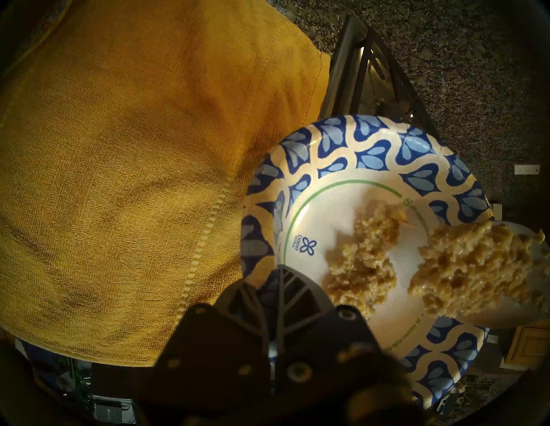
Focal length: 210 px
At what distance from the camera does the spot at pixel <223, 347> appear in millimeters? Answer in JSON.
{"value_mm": 62}
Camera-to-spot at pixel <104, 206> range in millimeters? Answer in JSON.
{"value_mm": 142}
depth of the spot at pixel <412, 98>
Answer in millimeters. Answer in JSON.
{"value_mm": 409}
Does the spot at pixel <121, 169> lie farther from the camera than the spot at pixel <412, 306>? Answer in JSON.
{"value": false}
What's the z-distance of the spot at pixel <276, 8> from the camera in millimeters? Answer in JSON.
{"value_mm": 229}
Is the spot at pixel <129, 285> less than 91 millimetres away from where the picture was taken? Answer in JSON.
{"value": false}
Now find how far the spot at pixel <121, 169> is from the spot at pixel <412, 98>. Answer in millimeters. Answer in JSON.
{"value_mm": 544}
